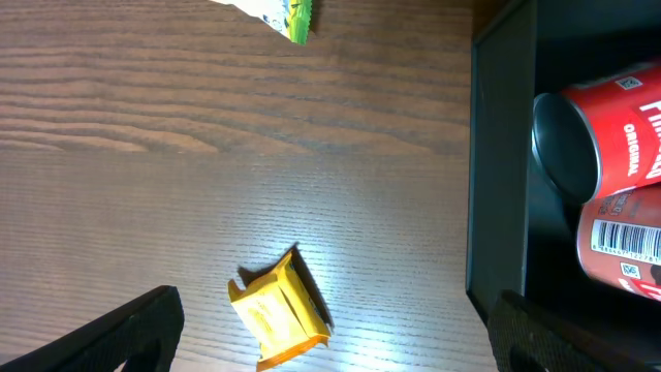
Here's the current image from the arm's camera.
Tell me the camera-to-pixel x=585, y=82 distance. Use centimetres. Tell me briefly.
18.4 cm or so.
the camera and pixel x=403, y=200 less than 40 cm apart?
yes
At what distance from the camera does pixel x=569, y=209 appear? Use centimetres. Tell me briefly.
Roughly 23.3 cm.
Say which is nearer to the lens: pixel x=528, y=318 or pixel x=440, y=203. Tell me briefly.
Should be pixel x=528, y=318.
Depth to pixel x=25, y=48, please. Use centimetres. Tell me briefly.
26.4 cm.
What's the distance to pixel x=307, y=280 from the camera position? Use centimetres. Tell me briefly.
Roughly 26.5 cm from the viewpoint.
